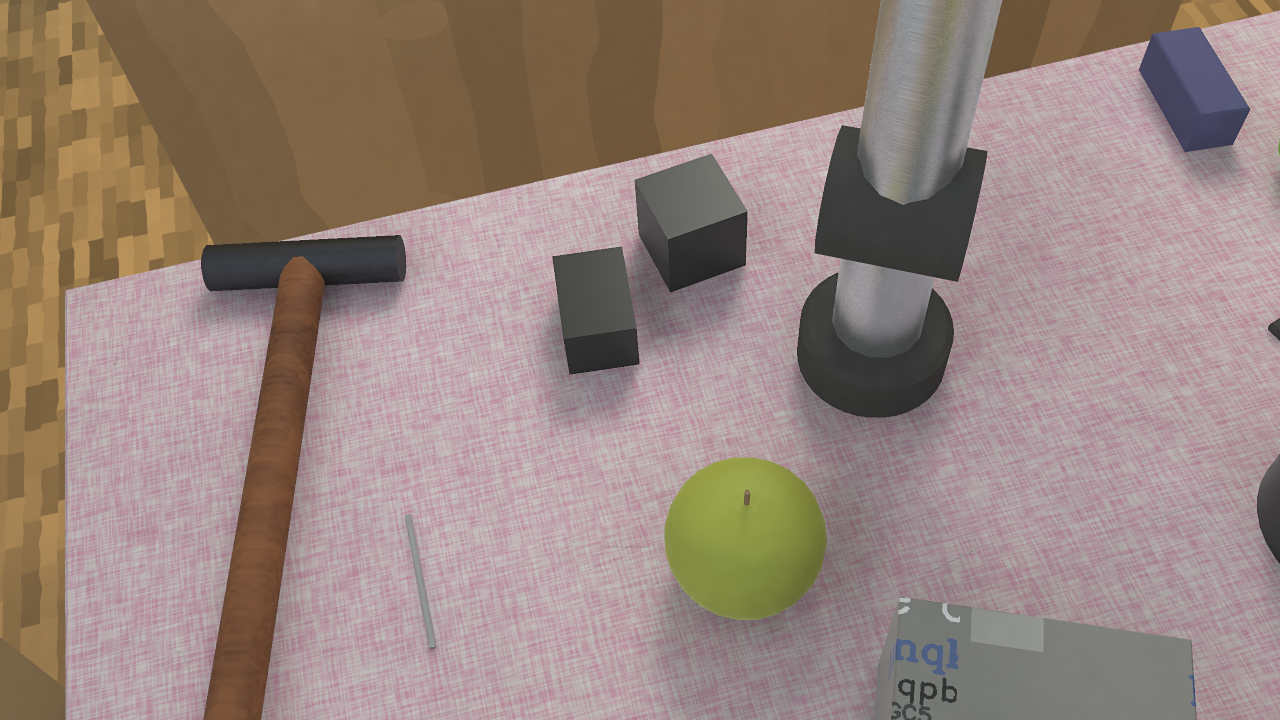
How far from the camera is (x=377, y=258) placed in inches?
27.08

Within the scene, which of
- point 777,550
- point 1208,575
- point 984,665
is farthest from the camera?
point 1208,575

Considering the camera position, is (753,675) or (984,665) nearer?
(984,665)

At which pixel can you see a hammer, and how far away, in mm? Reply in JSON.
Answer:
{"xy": [276, 438], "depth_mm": 624}

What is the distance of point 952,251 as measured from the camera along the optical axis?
532mm

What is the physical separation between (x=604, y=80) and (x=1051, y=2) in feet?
1.53

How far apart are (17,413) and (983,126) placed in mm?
1139

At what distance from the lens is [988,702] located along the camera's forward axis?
47.7 cm

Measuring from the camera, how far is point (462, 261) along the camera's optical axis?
715 millimetres

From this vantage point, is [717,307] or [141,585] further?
[717,307]

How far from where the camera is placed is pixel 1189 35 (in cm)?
74.6

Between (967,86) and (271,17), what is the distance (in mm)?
708

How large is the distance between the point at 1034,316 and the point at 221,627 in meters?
0.45

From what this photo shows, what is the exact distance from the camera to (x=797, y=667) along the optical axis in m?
0.57

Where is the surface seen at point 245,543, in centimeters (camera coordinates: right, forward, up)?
(-18.9, 59.1, -8.8)

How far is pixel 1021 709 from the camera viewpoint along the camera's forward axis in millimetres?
475

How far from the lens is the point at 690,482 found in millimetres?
563

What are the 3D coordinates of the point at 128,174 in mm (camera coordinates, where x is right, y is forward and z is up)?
(-665, 1599, 241)
